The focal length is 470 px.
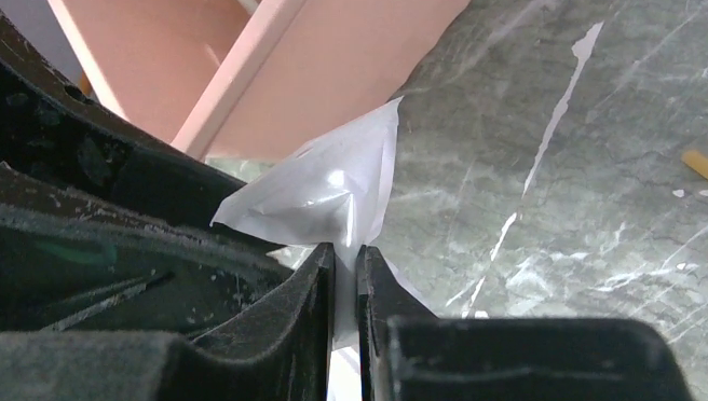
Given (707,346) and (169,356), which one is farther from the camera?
(707,346)

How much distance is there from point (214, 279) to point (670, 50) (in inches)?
9.51

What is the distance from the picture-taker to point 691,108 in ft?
0.725

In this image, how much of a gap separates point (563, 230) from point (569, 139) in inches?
1.96

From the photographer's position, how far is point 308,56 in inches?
8.30

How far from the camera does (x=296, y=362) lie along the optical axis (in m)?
0.069

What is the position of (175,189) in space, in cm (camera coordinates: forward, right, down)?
(14.4, -5.4, -0.3)

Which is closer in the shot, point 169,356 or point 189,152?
point 169,356

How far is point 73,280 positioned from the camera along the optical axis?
11.4 cm

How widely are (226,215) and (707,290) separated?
8.62 inches

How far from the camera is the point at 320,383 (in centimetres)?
10.7

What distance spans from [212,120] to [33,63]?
0.075 meters

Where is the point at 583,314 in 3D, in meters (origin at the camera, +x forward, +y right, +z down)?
(0.250, 0.124, 0.062)

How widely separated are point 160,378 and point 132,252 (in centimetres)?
9.0

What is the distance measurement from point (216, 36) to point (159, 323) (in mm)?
317

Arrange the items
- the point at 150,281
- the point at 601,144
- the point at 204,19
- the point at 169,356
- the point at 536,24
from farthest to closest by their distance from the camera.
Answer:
the point at 204,19
the point at 536,24
the point at 601,144
the point at 150,281
the point at 169,356

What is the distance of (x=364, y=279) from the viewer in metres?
0.111

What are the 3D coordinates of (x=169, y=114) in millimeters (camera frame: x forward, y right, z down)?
(271, -106, -49)

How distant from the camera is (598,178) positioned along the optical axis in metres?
0.243

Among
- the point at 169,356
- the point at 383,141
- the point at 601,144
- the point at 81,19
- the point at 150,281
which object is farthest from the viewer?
the point at 81,19

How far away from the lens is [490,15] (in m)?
0.283

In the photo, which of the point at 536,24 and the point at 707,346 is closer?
the point at 707,346

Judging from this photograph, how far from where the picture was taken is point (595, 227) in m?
0.243
